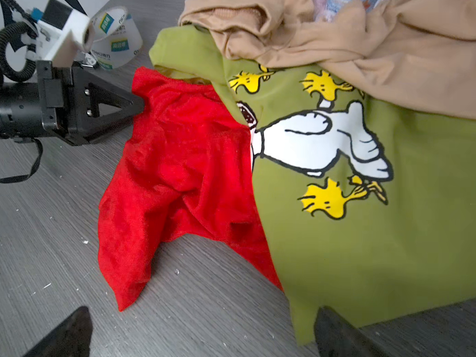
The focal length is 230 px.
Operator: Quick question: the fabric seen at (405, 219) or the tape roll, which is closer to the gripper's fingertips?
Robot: the fabric
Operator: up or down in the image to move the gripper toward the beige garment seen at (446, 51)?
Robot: up
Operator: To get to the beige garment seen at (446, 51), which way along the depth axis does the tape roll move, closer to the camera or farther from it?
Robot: closer
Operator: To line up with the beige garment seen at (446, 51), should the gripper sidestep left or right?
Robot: right
